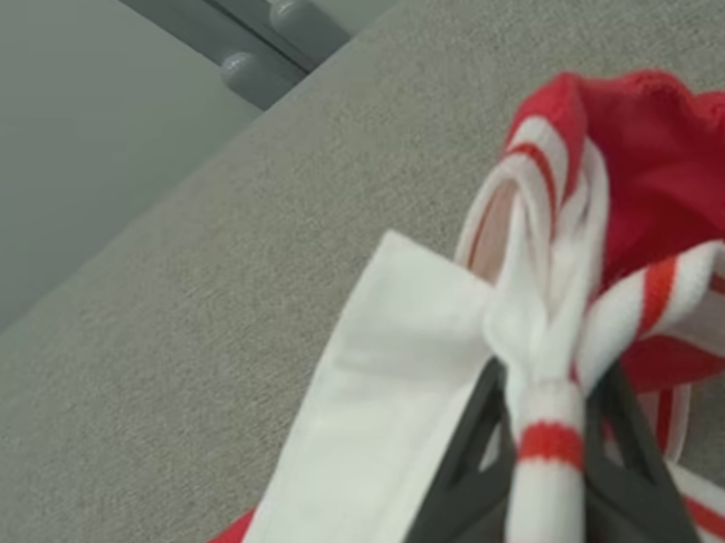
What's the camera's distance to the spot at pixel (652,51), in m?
The depth is 0.234 m.
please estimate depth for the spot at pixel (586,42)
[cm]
It's about 25.4 cm away.
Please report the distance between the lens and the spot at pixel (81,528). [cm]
Around 34.0 cm.
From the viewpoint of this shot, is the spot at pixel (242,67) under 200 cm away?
yep
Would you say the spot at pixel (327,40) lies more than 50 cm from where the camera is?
yep
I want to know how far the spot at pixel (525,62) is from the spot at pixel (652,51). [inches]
Around 1.9 in, point to point.
